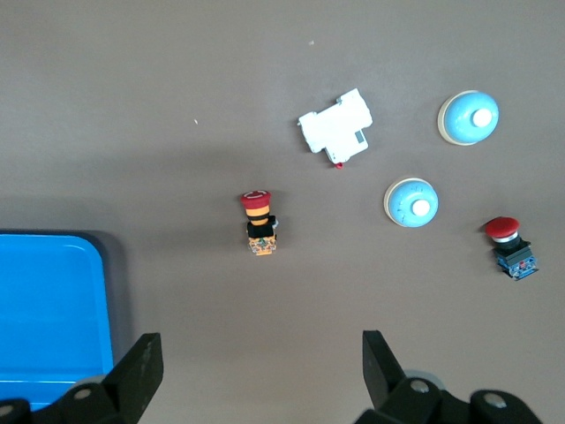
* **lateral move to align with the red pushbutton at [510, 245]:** right: 29.8 centimetres
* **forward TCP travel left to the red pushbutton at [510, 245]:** 26.0 centimetres
